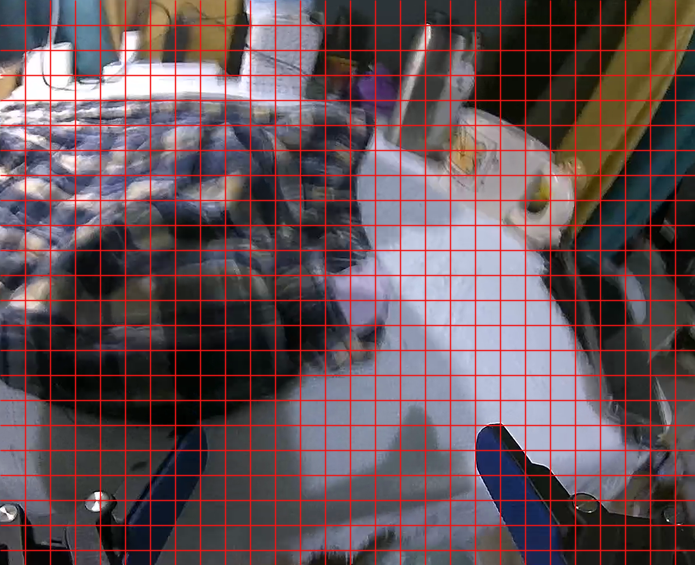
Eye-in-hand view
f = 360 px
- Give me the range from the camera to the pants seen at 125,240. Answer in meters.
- That's 0.115 m.
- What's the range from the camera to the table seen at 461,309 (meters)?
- 0.198 m.
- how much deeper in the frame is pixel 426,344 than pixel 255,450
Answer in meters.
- Pixel 426,344 is 0.062 m farther back.
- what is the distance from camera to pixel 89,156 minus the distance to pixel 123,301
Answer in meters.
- Pixel 89,156 is 0.081 m farther back.
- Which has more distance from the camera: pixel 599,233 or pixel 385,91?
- Pixel 599,233 is deeper.
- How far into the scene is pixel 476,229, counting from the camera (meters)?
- About 0.285 m from the camera.
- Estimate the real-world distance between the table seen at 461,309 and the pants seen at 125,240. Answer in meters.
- About 0.172 m apart.
